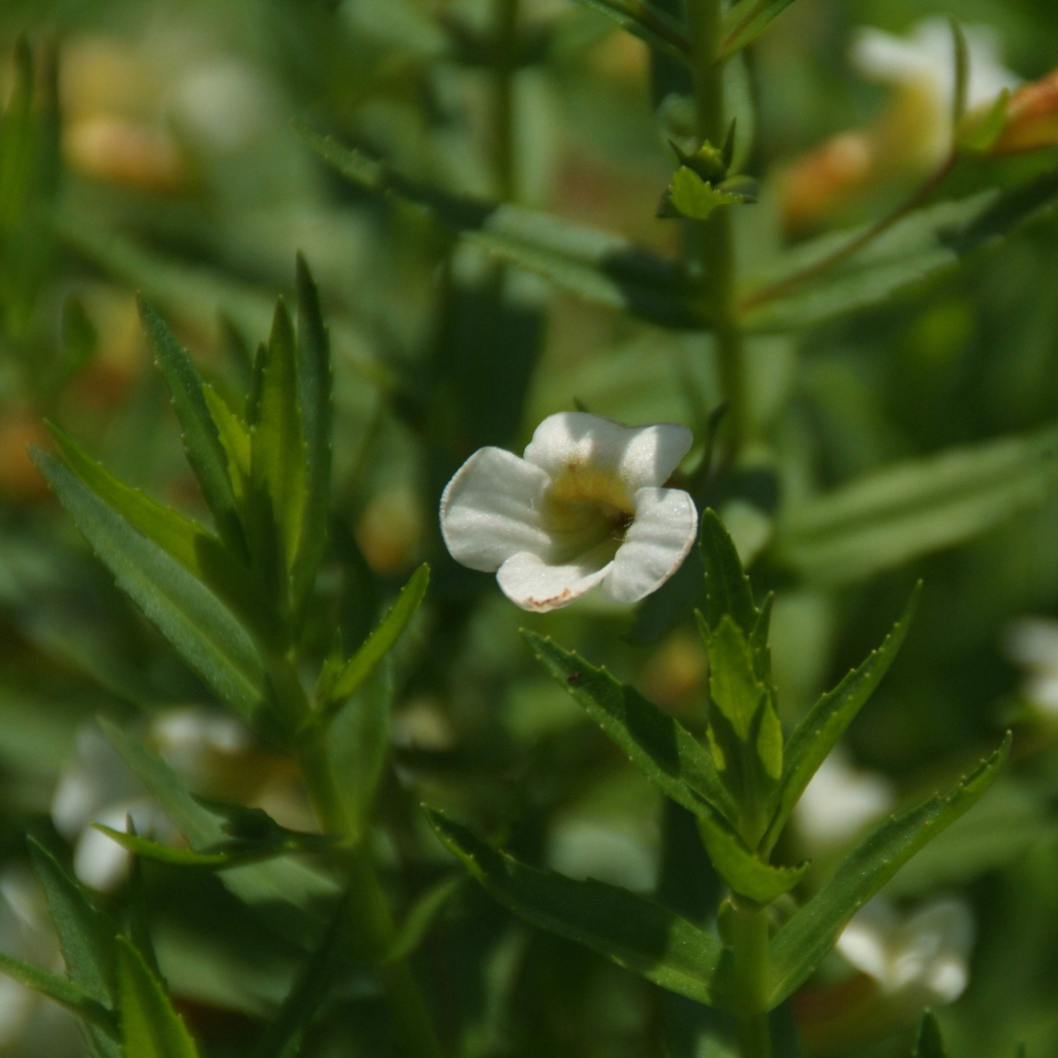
Range to the green stem at pixel column 369, row 905?
A: 14.9 inches
B: 5.3 inches
C: 8.9 inches
Answer:
B
Range to the spot at pixel column 906, row 685?
A: 12.5 inches
B: 20.0 inches
C: 7.8 inches
Answer:
C
Range to the white petal at pixel column 610, row 448?
A: 5.3 inches
B: 10.1 inches
Answer:
A
